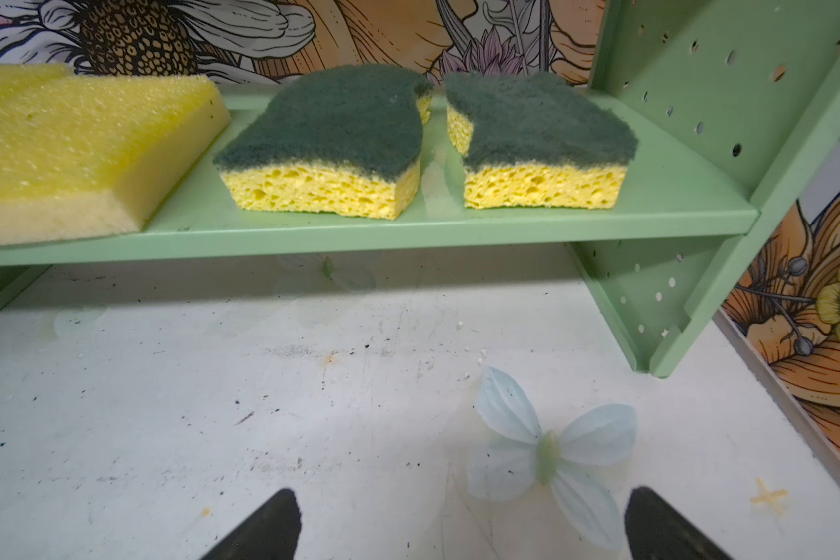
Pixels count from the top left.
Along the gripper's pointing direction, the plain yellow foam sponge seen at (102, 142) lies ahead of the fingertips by 7.1 cm.
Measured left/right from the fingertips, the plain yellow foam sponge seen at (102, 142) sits 12.5 cm to the left.
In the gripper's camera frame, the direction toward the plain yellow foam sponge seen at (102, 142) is up.
